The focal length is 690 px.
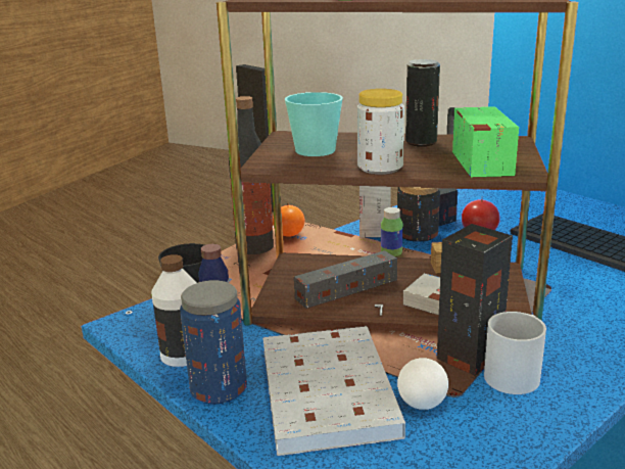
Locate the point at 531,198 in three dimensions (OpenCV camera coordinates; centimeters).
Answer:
(51.9, -8.5, 161.8)

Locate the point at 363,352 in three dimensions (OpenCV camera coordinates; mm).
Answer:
(73, 169, 997)

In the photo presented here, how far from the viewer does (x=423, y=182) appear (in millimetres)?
988

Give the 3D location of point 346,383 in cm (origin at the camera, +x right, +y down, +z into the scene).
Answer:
(4.6, 20.0, 92.8)

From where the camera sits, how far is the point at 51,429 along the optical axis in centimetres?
230.0

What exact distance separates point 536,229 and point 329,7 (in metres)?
0.723

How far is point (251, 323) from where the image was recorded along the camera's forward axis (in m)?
1.129

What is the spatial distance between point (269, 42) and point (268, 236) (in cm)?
38.1

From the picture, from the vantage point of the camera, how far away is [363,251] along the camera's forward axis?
137.0 centimetres

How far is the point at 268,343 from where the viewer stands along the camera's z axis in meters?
1.027

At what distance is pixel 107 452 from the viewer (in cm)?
218.6

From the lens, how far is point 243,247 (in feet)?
3.521

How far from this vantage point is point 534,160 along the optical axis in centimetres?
105.0

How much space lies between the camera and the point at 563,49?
2.886 ft

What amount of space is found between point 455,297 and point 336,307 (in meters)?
0.251

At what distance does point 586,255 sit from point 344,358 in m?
0.594

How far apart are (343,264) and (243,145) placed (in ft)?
0.996

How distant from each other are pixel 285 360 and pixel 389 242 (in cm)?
42.7
